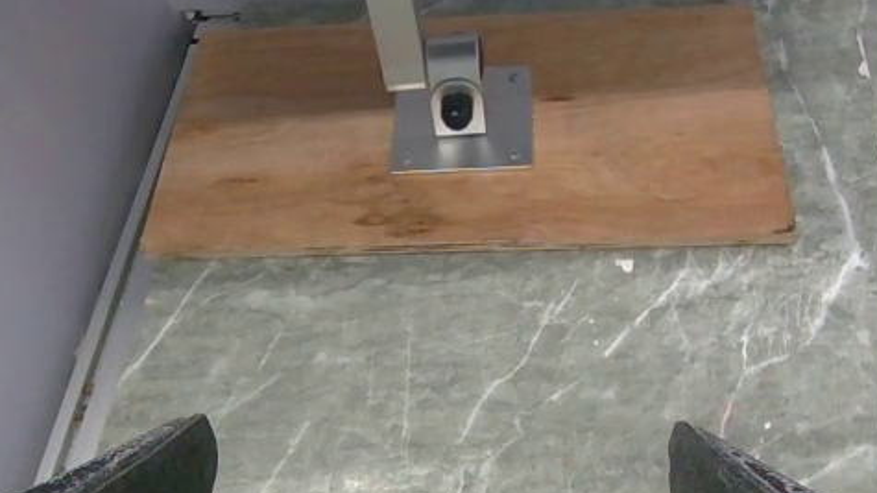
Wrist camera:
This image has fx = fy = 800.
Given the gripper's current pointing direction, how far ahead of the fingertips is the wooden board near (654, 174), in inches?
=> I'd say 13.9 in.
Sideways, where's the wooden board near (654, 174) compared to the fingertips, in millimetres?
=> It's 128 mm right.
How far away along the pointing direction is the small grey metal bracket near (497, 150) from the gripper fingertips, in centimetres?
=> 38.0 cm more.
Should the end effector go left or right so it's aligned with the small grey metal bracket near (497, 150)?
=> I'm going with right.
